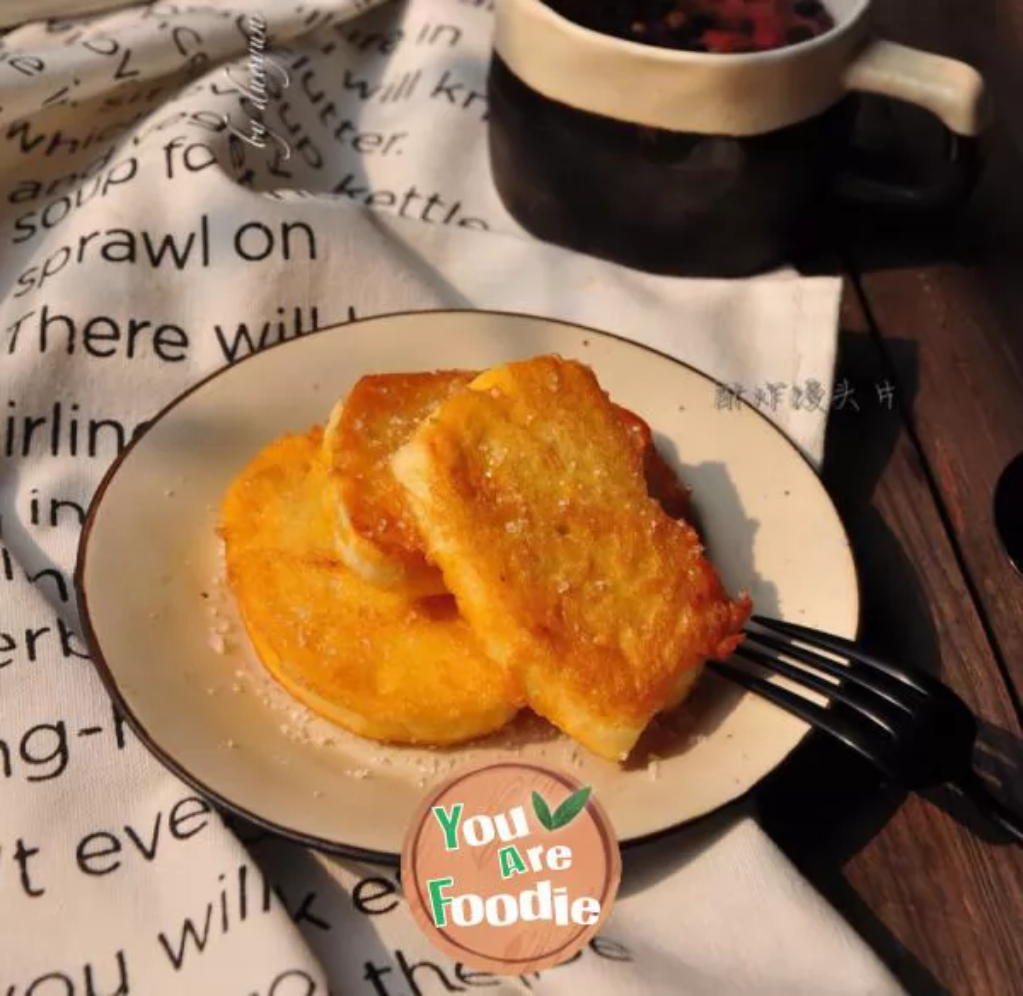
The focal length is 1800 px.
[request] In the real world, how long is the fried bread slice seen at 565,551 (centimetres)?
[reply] Roughly 8.7 cm.
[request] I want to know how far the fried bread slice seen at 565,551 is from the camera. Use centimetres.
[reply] Roughly 42.2 cm.
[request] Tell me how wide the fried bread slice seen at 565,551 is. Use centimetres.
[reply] Roughly 5.1 cm.
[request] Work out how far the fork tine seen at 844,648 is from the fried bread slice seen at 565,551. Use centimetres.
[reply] Roughly 7.1 cm.
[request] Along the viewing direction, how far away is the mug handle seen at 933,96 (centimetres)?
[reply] Roughly 54.5 cm.
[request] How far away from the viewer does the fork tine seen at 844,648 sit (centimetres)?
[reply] Roughly 43.0 cm.
